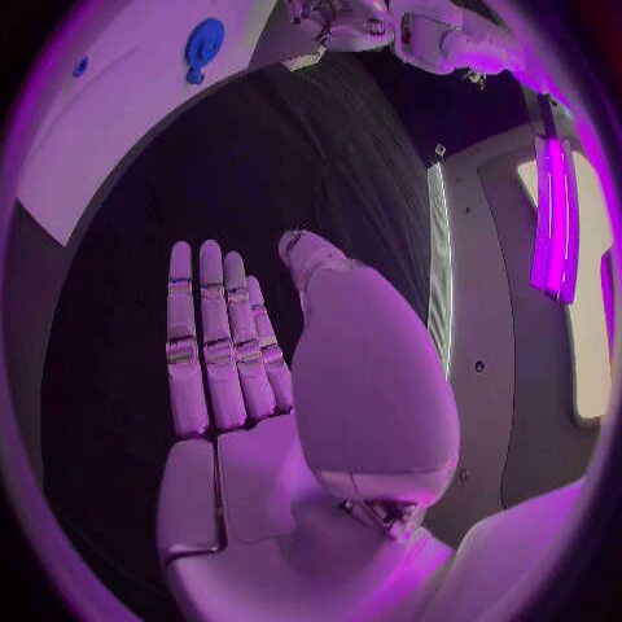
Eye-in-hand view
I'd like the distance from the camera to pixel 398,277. 103.8 cm.
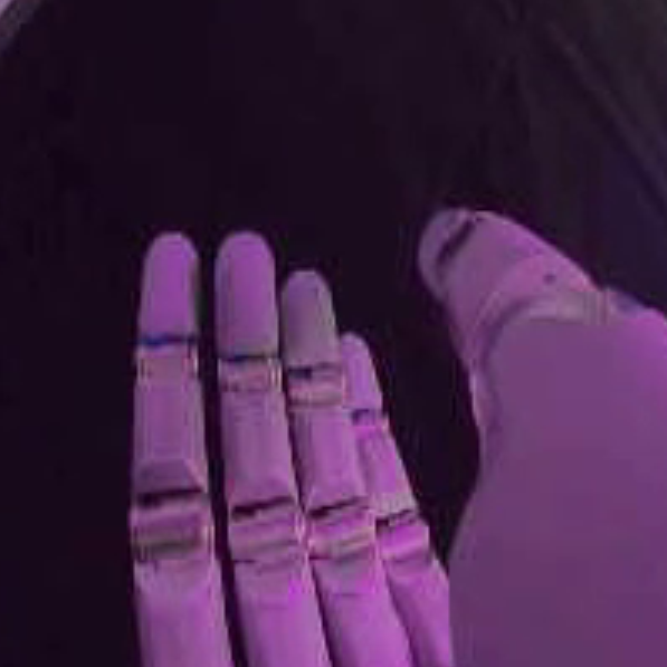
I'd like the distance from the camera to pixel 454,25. 73.0 cm.
